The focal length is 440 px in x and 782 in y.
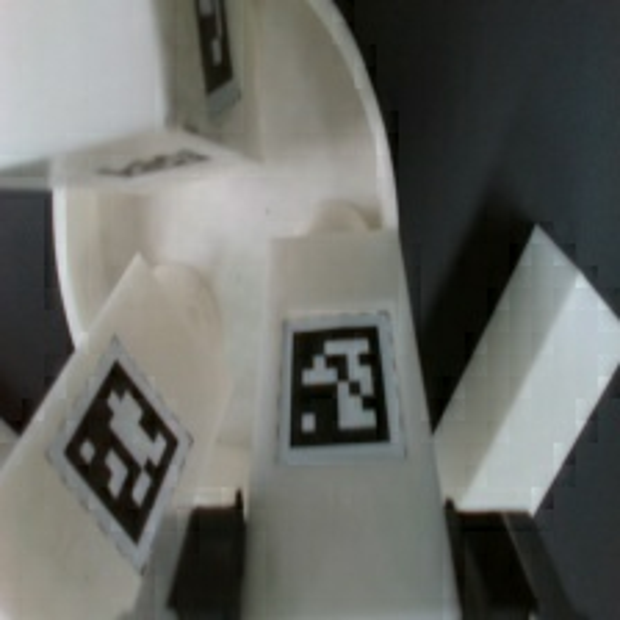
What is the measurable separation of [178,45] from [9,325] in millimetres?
145

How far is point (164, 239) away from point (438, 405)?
0.348 feet

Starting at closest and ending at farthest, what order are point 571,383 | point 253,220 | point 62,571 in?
1. point 62,571
2. point 571,383
3. point 253,220

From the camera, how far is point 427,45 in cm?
14.0

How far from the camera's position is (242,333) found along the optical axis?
0.525 ft

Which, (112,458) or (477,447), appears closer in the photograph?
(112,458)

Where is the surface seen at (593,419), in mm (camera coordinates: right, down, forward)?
(104, 24, 163)

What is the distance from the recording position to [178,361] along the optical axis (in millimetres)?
126

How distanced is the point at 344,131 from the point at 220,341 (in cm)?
6.1

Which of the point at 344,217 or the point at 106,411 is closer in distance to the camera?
the point at 106,411

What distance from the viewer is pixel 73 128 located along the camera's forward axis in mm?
60

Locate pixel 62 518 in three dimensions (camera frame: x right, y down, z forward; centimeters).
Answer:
(-5.5, 2.6, 9.5)

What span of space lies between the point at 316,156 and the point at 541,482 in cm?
9.1

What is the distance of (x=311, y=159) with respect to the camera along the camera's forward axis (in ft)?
0.48

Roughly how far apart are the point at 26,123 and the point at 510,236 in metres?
0.14

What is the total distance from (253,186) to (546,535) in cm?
13.7

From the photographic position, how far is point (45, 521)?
0.09m

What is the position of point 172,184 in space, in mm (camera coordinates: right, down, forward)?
(-47, -23, 147)

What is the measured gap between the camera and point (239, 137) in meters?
0.10

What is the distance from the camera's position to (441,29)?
139 millimetres

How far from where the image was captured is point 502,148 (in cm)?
14.6

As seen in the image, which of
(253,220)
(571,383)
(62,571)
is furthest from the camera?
(253,220)
